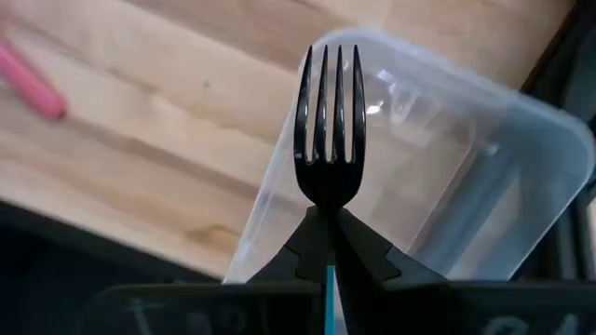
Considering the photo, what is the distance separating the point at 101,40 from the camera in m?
0.21

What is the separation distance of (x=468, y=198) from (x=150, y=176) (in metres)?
0.25

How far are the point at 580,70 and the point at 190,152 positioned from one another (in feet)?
0.84

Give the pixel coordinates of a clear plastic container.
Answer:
[447,167]

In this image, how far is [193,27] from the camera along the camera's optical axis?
0.654ft

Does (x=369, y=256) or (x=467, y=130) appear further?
(x=467, y=130)

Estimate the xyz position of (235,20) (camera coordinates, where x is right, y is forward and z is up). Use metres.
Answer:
(-0.044, 0.196, 0.097)

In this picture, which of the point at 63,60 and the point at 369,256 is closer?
the point at 369,256

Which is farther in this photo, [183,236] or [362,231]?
[183,236]

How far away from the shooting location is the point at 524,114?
20.2cm

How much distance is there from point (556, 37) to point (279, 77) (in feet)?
0.58

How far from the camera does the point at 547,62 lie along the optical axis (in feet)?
0.62

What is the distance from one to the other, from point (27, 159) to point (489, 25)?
1.156 ft

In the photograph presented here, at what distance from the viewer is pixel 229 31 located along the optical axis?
0.20m

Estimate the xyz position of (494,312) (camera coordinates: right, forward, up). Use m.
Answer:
(0.023, 0.035, -0.017)

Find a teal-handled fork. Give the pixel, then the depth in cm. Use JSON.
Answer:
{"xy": [330, 182], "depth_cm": 10.2}

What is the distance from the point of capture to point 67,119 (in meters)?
0.23

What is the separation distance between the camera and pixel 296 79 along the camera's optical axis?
8.12 inches

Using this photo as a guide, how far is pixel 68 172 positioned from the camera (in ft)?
0.80
